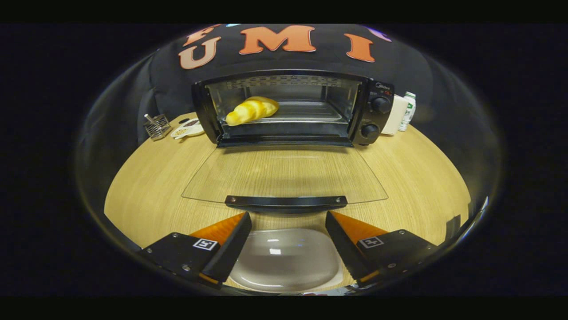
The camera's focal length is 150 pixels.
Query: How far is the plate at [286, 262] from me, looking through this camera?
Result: 12.4 cm
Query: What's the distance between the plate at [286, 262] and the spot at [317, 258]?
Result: 3.4 cm
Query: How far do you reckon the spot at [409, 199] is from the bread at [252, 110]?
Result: 33.6 cm
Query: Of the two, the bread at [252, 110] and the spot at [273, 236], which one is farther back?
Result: the bread at [252, 110]
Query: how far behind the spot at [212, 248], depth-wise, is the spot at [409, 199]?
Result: 11.3 cm
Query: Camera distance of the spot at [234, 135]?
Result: 28.8 cm
